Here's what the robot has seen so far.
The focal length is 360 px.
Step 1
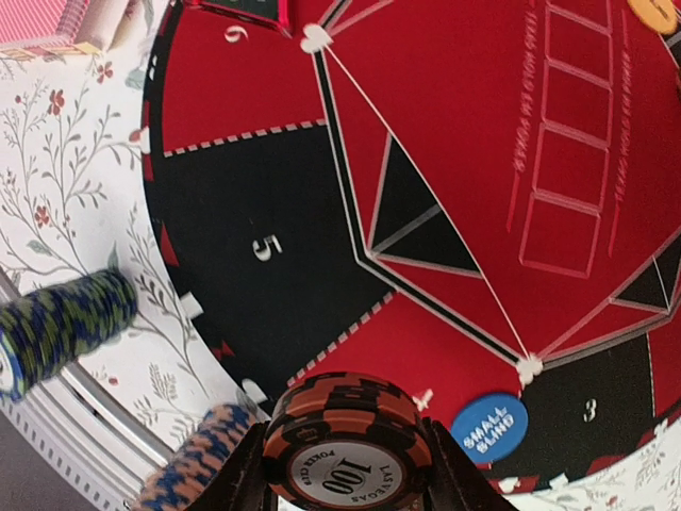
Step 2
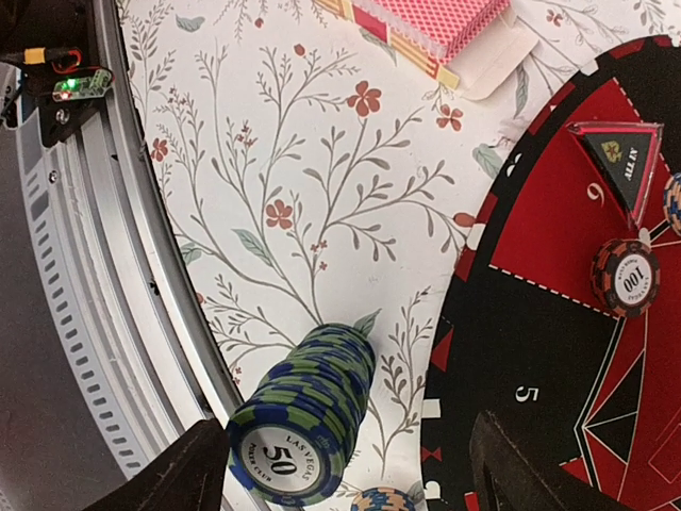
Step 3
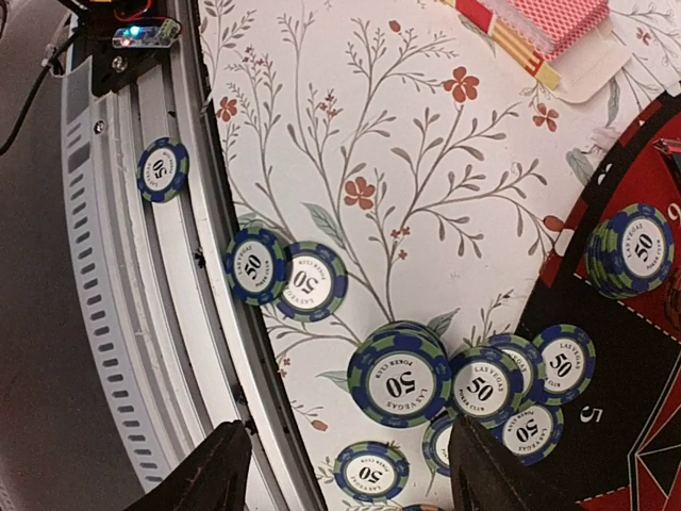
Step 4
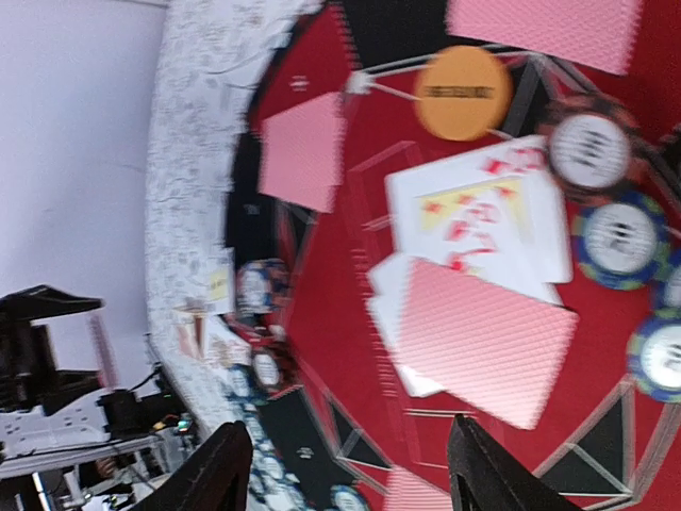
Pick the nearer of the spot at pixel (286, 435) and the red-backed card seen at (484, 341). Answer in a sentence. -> Of the spot at pixel (286, 435) and the red-backed card seen at (484, 341), nearest the camera position is the red-backed card seen at (484, 341).
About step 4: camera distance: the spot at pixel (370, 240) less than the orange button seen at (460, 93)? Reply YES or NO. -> NO
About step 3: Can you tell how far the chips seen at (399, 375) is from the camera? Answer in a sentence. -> Measured from the camera, the chips seen at (399, 375) are 13.5 centimetres away.
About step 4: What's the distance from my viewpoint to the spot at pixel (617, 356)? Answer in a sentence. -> The camera depth at the spot at pixel (617, 356) is 11.4 centimetres.
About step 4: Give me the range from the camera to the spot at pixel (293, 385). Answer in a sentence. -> The distance from the camera to the spot at pixel (293, 385) is 28.5 centimetres.
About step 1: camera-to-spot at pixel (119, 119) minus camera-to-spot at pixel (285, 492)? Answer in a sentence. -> The depth gap between the spot at pixel (285, 492) and the farther spot at pixel (119, 119) is 9.7 centimetres.
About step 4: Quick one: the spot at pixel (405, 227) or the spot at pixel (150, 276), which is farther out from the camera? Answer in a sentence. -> Of the spot at pixel (150, 276) and the spot at pixel (405, 227), the one with the larger depth is the spot at pixel (150, 276).
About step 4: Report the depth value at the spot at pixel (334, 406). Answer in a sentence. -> Seen from the camera, the spot at pixel (334, 406) lies at a depth of 24.8 centimetres.
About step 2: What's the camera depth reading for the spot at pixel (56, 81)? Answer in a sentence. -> The camera depth at the spot at pixel (56, 81) is 19.1 centimetres.
